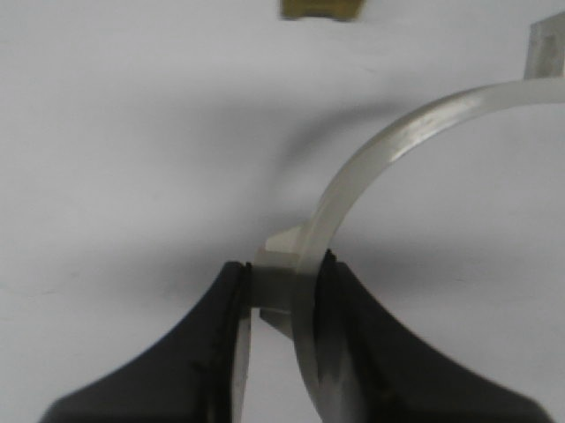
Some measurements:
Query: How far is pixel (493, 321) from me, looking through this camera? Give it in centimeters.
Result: 22 cm
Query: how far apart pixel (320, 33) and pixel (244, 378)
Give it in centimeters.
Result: 15 cm
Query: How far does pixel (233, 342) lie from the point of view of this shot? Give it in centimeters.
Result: 9 cm
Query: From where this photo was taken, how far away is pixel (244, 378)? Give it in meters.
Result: 0.11 m
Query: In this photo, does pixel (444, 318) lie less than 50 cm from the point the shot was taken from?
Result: yes
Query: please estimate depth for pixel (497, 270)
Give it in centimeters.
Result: 22 cm
